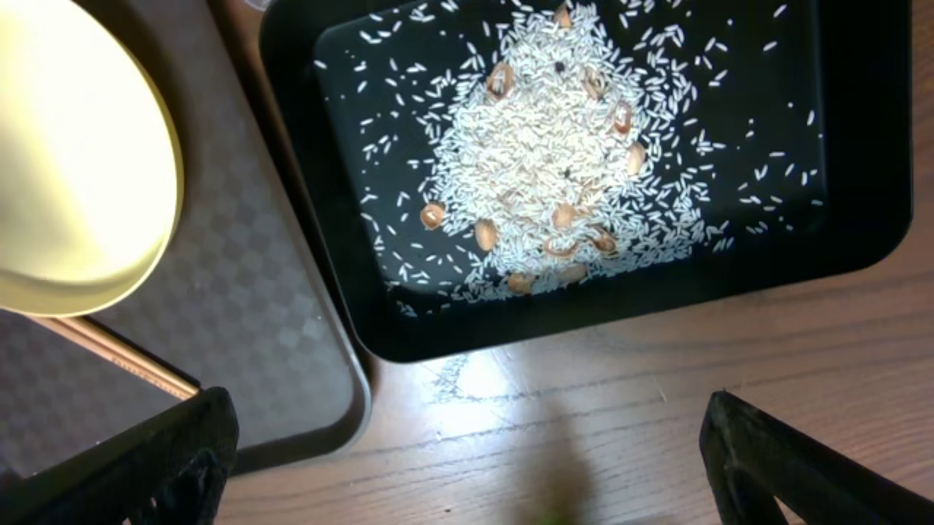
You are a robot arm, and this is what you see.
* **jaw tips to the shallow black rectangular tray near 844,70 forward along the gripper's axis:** 17 cm
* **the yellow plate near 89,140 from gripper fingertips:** 29 cm
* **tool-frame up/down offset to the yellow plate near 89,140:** up 2 cm
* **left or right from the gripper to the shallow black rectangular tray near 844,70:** right
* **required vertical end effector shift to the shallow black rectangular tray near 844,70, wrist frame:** up 6 cm
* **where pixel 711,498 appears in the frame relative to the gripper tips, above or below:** below
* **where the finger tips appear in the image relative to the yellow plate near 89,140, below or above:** below
